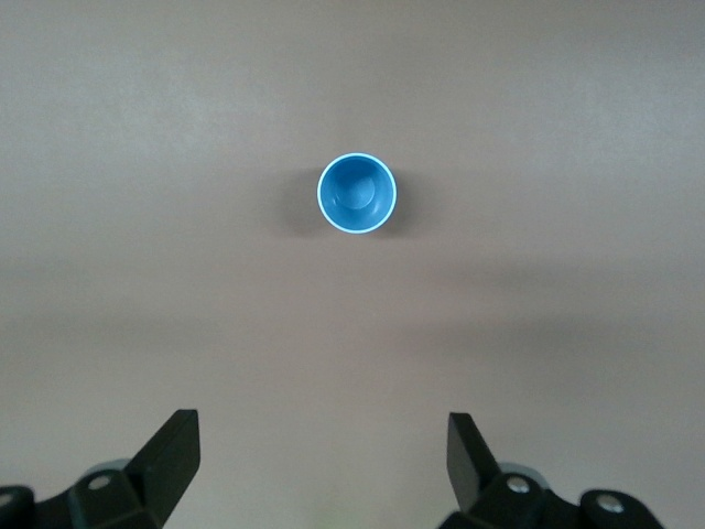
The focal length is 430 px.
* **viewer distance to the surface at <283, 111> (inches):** 19.7
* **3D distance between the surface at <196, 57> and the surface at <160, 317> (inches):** 12.8
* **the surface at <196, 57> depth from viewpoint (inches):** 19.2
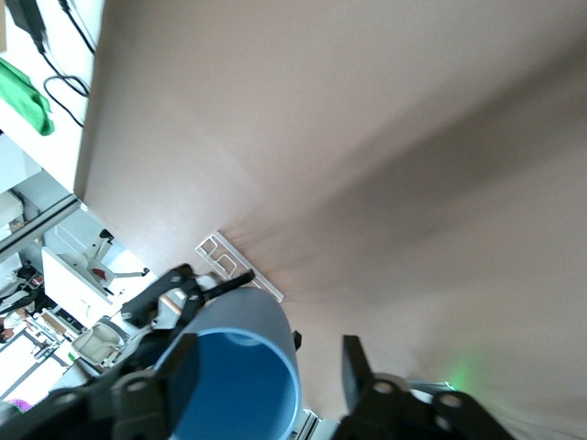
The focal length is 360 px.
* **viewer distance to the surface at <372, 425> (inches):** 3.5
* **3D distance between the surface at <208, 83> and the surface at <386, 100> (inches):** 10.7
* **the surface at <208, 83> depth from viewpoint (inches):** 20.7
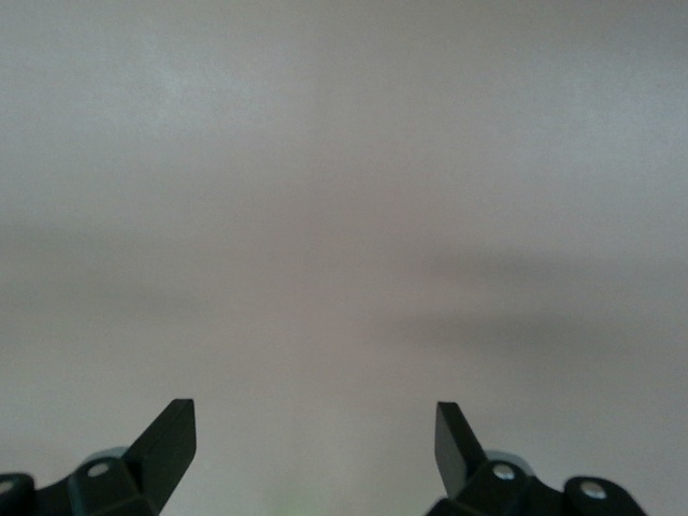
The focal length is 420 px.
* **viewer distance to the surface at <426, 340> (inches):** 21.3
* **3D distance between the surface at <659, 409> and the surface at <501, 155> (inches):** 16.1
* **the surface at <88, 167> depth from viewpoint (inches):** 19.6
